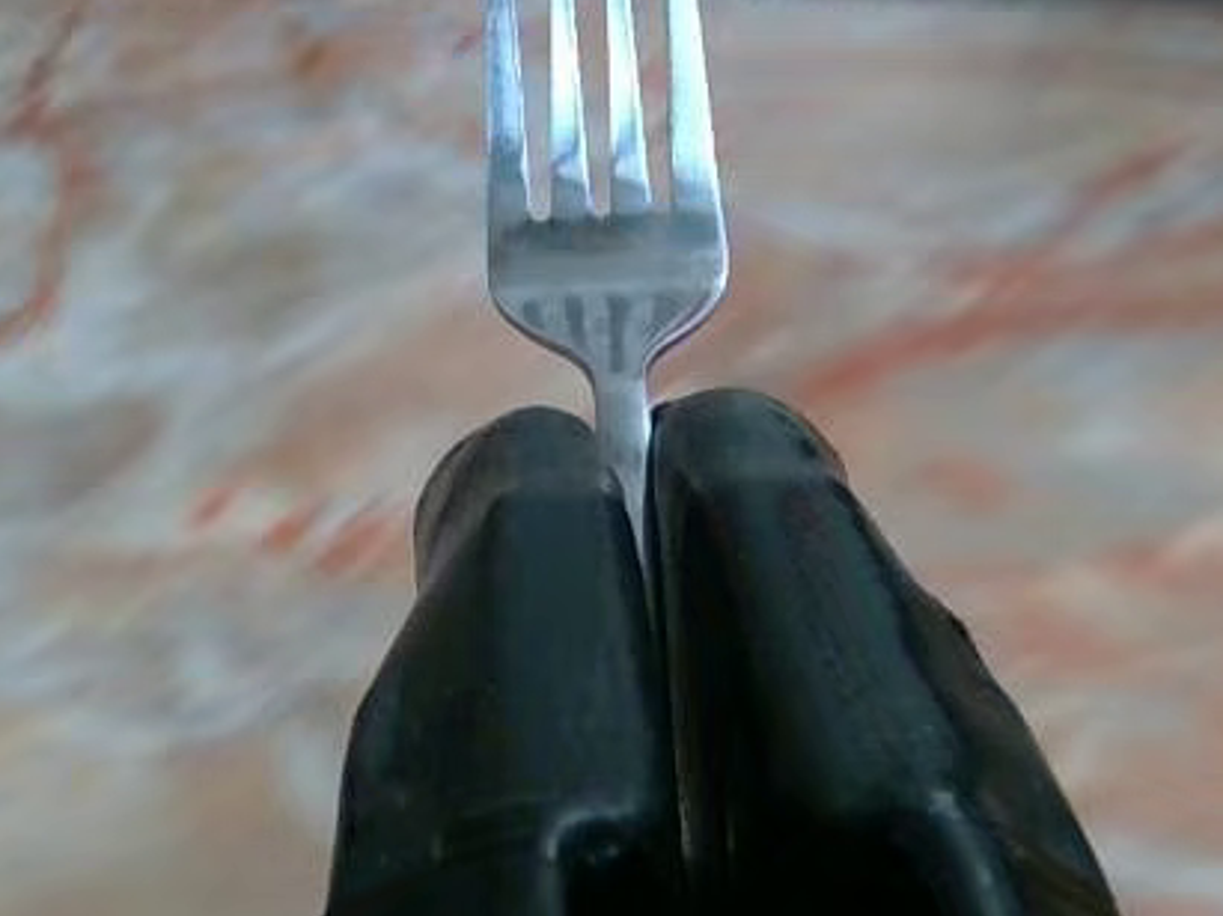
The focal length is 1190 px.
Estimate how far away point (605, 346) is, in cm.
11.3
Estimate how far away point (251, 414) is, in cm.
35.0
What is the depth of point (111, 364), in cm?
37.7
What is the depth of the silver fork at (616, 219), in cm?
11.8
